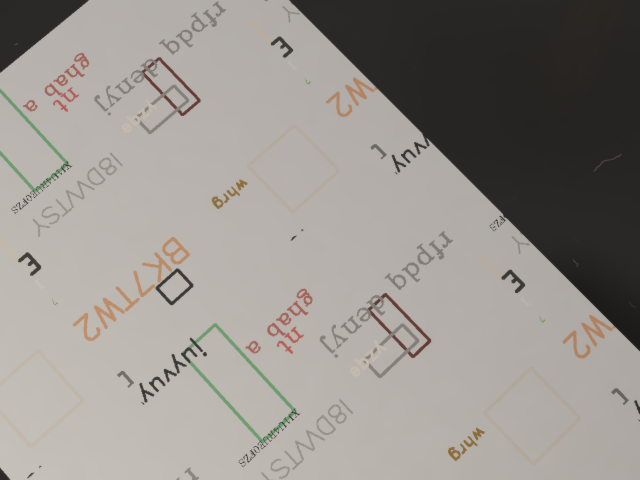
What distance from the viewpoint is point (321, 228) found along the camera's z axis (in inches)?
16.74

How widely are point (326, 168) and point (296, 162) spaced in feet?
0.041

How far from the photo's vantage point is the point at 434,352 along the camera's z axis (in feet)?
1.360

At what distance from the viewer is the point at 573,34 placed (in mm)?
446

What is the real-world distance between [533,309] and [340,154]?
3.89 inches

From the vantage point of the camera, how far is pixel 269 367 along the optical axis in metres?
0.412

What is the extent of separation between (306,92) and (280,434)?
13.9 cm

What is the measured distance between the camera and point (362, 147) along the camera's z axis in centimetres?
43.3

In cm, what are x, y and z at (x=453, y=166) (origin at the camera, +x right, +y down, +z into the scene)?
(5.4, -3.0, 43.2)

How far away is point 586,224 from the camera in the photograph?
427 mm

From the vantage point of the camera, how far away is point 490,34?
445 millimetres

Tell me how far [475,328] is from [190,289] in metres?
0.113

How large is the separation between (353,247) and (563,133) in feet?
0.325

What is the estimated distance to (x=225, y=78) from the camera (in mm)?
439

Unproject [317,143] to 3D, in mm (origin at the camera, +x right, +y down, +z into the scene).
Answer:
(-1, -39, 433)

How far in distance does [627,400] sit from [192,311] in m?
0.172

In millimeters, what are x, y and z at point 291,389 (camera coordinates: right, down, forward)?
(-11, 58, 411)

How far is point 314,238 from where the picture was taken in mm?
424

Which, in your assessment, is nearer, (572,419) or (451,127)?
(572,419)
